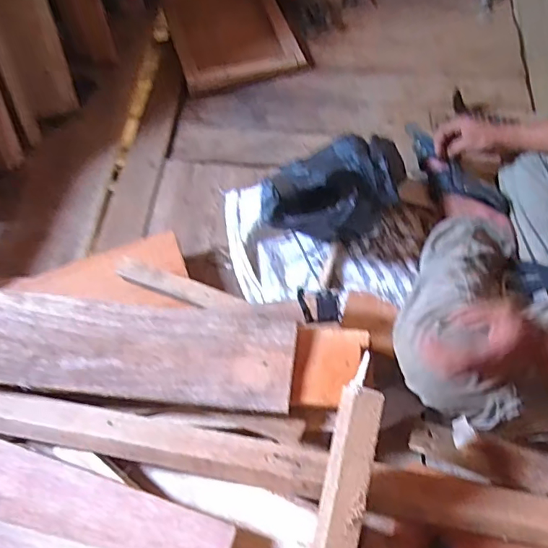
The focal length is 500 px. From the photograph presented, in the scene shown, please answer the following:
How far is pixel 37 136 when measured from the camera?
1114 millimetres

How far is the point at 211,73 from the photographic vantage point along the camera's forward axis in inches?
45.60

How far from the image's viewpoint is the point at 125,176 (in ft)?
3.519

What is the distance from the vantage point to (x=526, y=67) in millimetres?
1187

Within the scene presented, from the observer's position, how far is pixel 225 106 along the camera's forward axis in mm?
1154

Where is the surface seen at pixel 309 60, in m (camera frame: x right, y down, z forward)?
(0.084, -0.498, 1.185)

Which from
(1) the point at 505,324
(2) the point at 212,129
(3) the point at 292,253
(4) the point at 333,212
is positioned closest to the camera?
(1) the point at 505,324

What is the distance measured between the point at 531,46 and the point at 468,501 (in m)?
1.103

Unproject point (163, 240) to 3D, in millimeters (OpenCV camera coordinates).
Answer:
(-197, -59, 911)

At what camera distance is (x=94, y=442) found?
68.8 cm

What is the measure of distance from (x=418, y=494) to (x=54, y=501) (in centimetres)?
48.2

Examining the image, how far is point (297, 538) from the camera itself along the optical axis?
638 mm

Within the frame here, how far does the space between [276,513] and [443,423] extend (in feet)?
0.982

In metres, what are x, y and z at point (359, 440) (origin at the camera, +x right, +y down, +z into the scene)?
(0.097, 0.189, 0.557)

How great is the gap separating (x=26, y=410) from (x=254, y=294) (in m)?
0.406

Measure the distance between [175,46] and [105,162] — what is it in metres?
0.329

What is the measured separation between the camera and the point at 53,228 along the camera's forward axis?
1029mm

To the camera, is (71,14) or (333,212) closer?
(333,212)

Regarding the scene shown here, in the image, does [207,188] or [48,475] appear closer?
[48,475]

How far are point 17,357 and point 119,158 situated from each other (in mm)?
520

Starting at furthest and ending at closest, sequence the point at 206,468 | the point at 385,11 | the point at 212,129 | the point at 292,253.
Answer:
the point at 385,11
the point at 212,129
the point at 292,253
the point at 206,468

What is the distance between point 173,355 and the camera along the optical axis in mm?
720

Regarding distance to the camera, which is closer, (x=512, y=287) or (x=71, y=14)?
(x=512, y=287)
